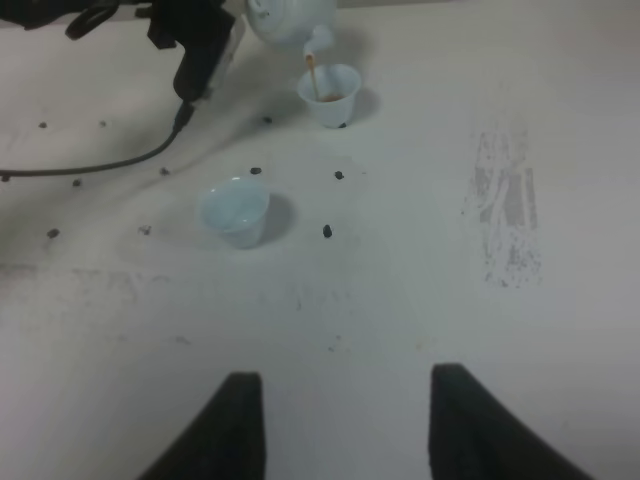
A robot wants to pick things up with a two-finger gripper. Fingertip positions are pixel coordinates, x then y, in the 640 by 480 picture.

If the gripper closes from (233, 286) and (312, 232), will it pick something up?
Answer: No

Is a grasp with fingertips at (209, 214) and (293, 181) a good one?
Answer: No

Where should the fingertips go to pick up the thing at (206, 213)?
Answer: [[193, 243], [288, 210]]

